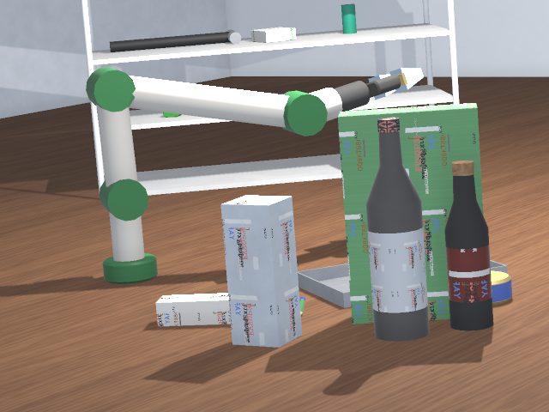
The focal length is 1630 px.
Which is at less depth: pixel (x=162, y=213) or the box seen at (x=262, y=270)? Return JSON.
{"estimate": "box seen at (x=262, y=270)"}
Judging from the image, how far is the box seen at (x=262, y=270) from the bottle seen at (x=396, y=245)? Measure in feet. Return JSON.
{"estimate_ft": 0.6}
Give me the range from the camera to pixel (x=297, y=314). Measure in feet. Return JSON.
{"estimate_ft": 7.5}
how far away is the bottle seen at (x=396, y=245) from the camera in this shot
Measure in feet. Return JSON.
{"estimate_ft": 7.2}
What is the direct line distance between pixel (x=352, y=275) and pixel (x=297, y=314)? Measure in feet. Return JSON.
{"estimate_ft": 0.3}
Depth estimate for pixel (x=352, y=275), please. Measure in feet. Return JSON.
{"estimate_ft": 7.6}
